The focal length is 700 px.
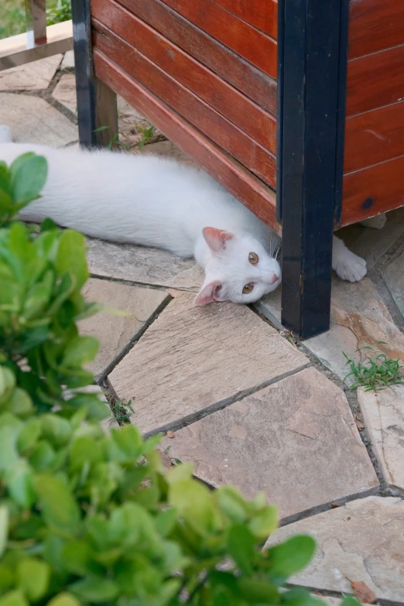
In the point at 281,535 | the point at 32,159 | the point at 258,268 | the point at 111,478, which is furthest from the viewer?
the point at 258,268

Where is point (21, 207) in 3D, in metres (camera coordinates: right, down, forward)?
(-0.26, -0.14, 1.03)

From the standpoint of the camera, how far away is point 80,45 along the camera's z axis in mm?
3301

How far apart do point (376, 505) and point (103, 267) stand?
1.59 metres

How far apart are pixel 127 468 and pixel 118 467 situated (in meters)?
0.06

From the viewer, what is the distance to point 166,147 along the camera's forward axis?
12.2 ft

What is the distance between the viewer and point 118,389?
7.82 ft

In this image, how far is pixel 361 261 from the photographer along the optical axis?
2.76 m

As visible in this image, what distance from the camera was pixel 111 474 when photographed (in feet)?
2.65

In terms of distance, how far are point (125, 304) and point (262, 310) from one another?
0.54 m

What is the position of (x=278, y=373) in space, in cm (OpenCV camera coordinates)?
(26, 24, 238)

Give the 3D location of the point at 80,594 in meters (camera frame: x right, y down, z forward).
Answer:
(-0.13, 0.31, 0.74)

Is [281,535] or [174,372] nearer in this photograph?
[281,535]

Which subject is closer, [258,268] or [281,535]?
[281,535]

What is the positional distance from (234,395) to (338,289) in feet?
2.29

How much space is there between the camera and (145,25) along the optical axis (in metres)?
2.78

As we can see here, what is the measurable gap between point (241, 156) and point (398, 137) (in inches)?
20.9

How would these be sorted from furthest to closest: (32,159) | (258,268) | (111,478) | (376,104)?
(258,268) > (376,104) > (32,159) > (111,478)

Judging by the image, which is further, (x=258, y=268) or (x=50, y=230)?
(x=258, y=268)

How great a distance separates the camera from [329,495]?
195cm

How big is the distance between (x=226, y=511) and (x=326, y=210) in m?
1.57

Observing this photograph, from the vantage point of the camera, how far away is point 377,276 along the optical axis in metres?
2.79

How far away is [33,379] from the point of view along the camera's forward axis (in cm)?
101
